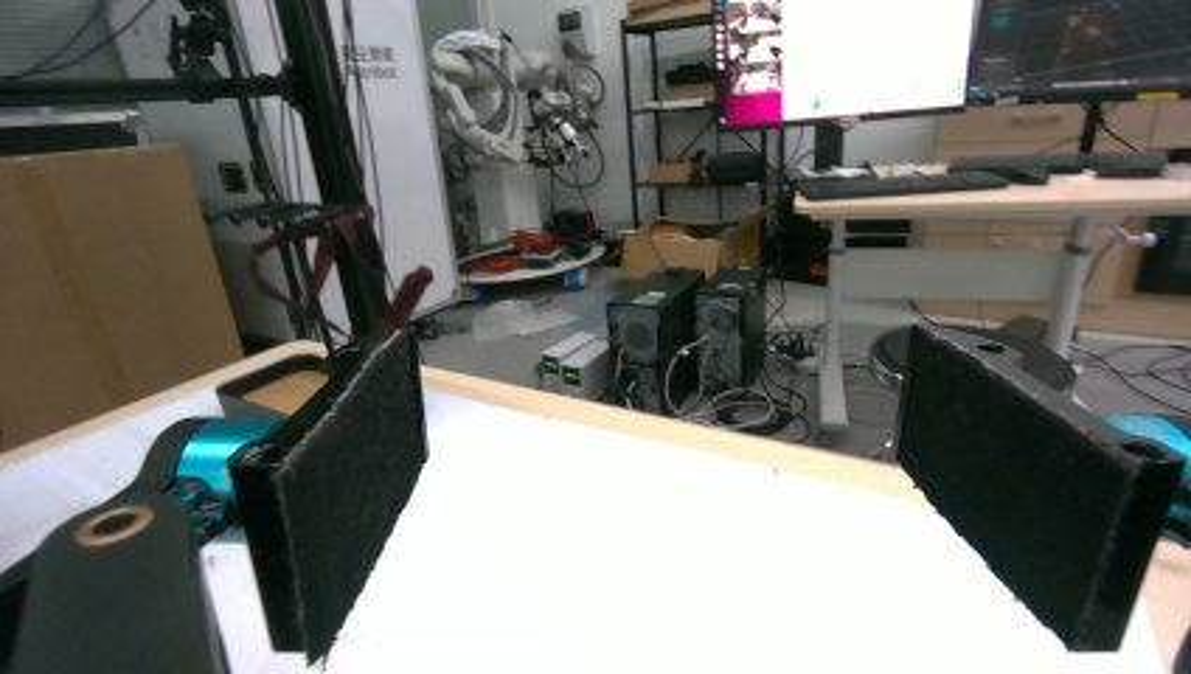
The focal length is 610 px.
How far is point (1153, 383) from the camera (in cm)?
184.2
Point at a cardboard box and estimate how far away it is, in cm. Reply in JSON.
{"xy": [698, 245], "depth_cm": 261.1}
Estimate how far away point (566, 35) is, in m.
3.577
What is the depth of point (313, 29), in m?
1.288
